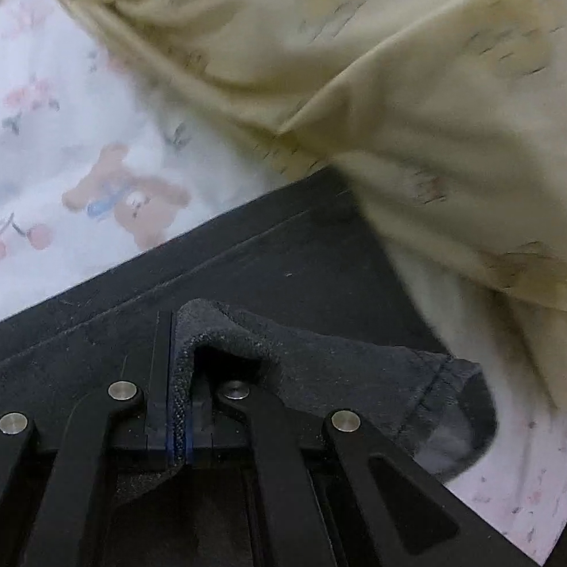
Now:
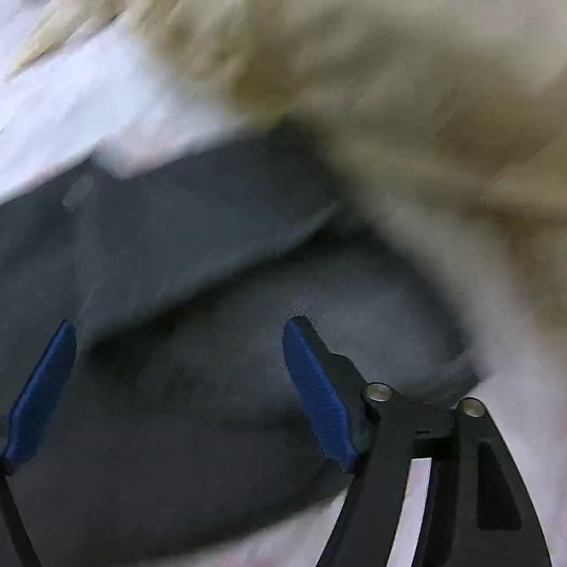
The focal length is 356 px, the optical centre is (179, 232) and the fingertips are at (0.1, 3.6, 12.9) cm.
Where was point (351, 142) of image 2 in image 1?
[371, 206]
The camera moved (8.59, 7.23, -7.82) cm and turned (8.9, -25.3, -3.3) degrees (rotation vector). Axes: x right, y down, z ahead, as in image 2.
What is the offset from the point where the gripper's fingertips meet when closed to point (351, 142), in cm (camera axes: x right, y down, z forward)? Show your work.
Match in image 1: (371, 206)
Lens distortion: too large to triangulate
Estimated depth ≈ 18.0 cm
Right of the camera ≈ 9.8 cm
Down from the camera ≈ -5.1 cm
Offset = (right, down, depth) − fingertips = (9.8, -5.1, 18.0) − (0.1, 3.6, 12.9) = (9.7, -8.7, 5.1) cm
Would closing now pinch that exact spot? no
